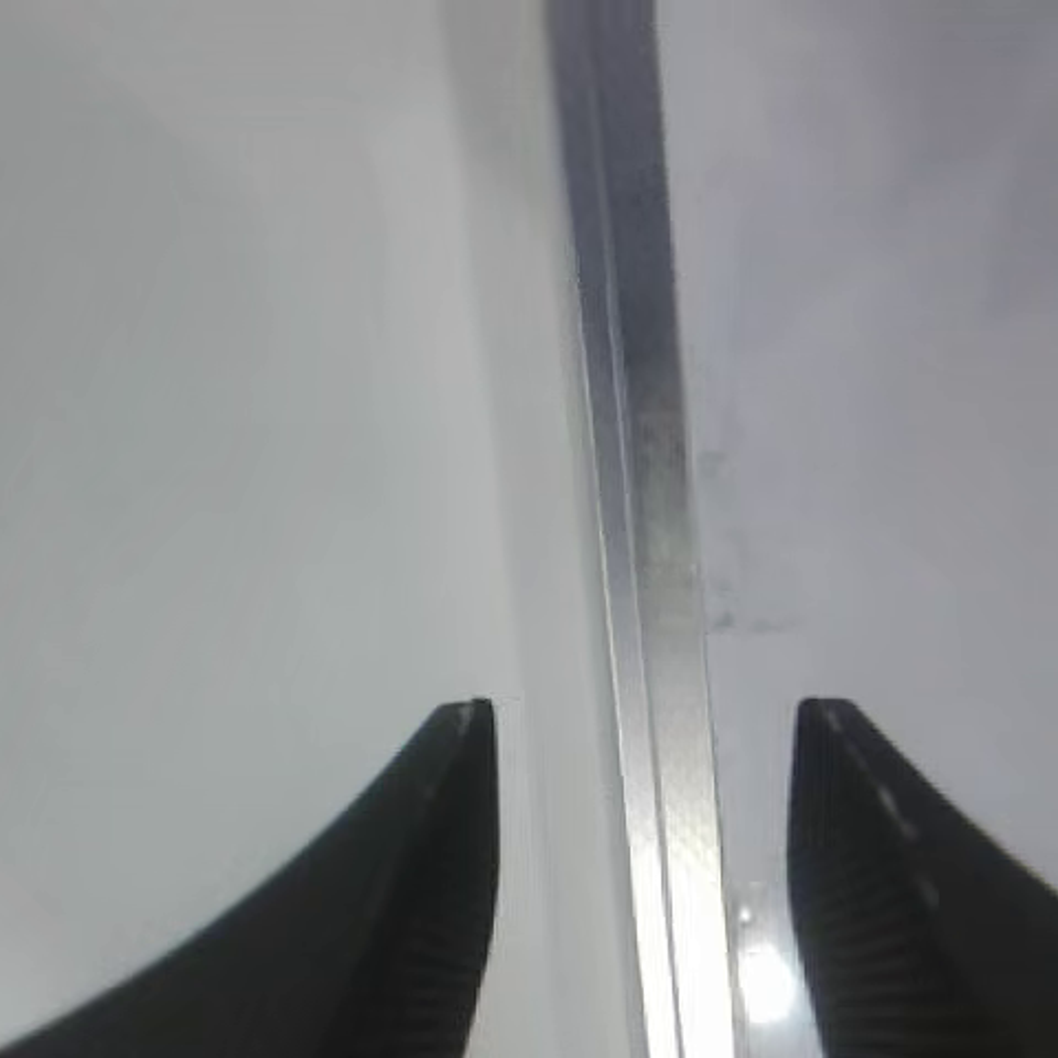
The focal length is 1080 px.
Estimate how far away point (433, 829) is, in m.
0.088
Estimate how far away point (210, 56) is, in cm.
17.7
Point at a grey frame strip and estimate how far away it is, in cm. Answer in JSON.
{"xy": [605, 38], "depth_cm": 17.9}
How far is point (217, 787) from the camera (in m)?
0.198
